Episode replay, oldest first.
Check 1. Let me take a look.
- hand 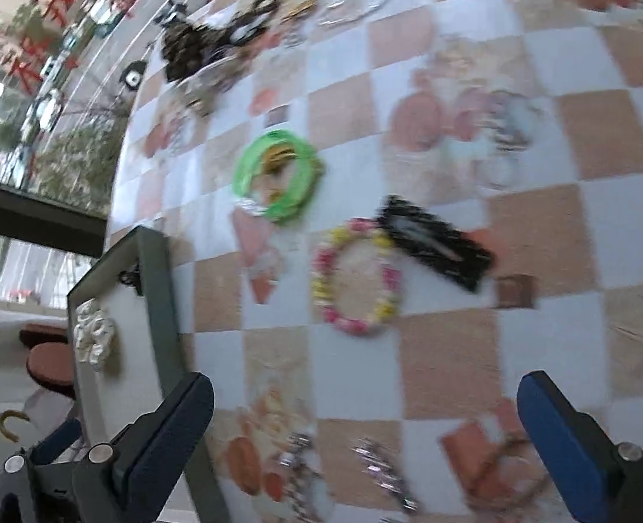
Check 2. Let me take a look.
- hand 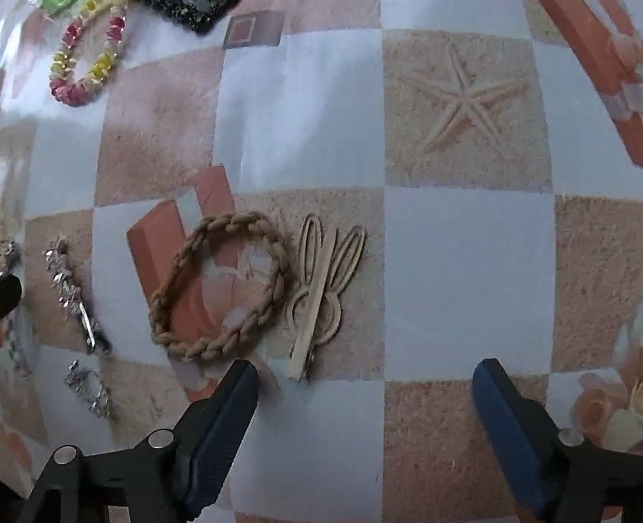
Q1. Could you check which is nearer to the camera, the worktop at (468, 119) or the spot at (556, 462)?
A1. The spot at (556, 462) is nearer the lens.

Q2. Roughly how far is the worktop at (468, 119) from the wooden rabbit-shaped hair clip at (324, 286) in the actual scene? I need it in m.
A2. My estimate is 0.079 m.

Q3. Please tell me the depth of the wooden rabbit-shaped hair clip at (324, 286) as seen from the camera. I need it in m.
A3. 0.124 m.

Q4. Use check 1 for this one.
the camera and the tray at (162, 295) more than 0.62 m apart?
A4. No.

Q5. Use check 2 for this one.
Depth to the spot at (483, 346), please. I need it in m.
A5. About 0.114 m from the camera.

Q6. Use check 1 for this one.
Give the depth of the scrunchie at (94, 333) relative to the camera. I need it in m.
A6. 0.365 m or so.

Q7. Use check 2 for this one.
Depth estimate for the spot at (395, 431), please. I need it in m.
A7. Its depth is about 0.120 m.

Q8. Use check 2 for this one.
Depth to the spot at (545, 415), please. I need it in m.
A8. The depth is 0.072 m.

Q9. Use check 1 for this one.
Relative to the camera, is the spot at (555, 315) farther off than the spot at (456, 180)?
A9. No.

